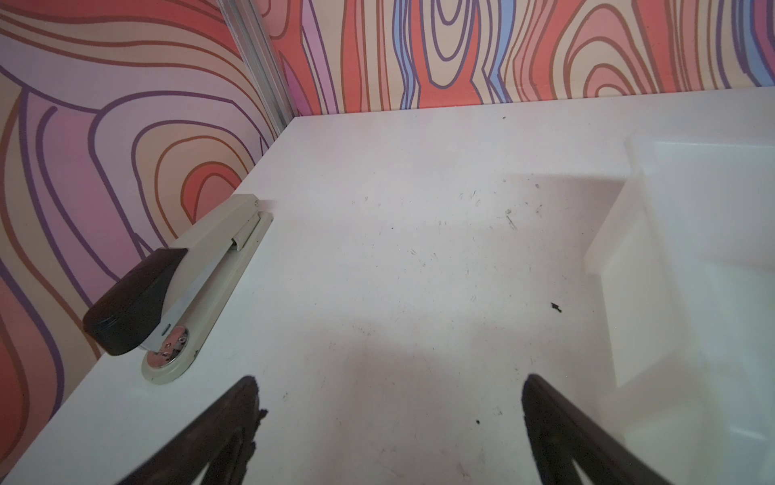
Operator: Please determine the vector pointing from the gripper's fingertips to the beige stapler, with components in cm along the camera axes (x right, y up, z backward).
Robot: (-15.0, 0.6, -8.1)
